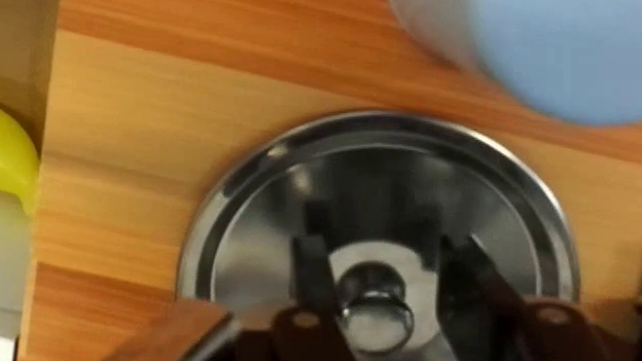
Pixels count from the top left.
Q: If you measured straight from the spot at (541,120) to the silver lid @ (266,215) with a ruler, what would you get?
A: I get 6.7 centimeters.
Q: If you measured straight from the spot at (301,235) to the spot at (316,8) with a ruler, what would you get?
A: I get 5.2 centimeters.
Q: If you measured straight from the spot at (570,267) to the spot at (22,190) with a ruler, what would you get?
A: I get 18.9 centimeters.
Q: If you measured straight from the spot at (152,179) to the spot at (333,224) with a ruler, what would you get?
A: I get 4.6 centimeters.
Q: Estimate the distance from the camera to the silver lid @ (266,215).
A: About 17.7 centimeters from the camera.
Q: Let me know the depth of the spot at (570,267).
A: Roughly 18.3 centimeters from the viewpoint.
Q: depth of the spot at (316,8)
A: The camera is 17.1 centimeters from the spot at (316,8).
